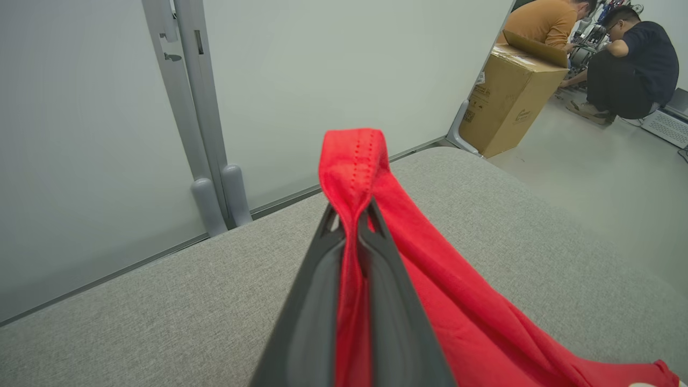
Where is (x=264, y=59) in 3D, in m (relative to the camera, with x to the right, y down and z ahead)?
(-0.125, -0.205, 0.429)

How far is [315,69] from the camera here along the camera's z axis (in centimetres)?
49.2

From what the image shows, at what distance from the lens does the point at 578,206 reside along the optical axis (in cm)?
92.2

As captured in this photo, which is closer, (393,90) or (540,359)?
(540,359)

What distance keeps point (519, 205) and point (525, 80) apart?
2.070ft

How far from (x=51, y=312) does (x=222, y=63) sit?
1.161 ft

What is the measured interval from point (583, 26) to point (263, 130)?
2.328 m

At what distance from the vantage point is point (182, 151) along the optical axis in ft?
1.420

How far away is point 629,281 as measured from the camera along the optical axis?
294mm

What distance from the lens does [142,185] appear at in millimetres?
422

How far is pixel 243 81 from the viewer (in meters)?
0.432

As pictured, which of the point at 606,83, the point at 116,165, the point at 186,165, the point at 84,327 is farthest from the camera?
the point at 606,83

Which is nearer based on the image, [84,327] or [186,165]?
[84,327]

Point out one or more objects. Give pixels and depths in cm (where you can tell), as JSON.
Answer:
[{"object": "metal post", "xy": [199, 108], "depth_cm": 41.4}, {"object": "cardboard box", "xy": [510, 102], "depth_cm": 84.4}, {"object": "garment", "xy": [430, 291]}]

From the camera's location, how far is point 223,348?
190mm

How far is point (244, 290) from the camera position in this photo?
0.230 metres

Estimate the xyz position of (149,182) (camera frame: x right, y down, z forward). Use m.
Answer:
(-0.315, -0.004, 0.427)

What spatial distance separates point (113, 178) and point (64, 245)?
0.139 m
